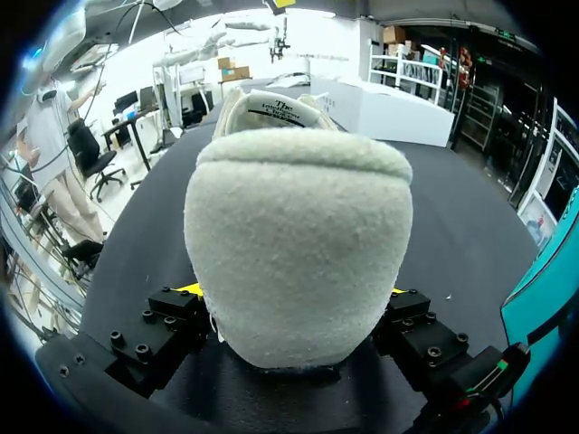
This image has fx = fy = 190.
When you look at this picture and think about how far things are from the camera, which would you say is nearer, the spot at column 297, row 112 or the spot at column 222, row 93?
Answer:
spot at column 297, row 112
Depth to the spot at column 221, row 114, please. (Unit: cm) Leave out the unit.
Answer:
9.1
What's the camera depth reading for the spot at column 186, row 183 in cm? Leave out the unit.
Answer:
23.2
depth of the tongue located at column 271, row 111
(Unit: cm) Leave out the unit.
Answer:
9.0
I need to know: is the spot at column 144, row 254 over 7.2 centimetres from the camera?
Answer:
yes
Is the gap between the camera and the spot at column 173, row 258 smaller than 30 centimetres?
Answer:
yes
